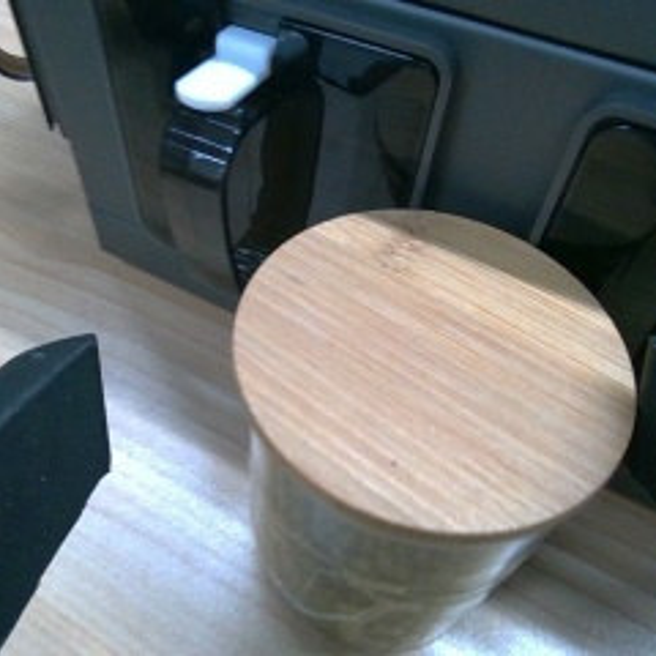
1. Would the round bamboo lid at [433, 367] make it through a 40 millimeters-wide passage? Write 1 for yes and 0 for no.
0
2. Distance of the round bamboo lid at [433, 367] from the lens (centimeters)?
About 9.7 centimeters.
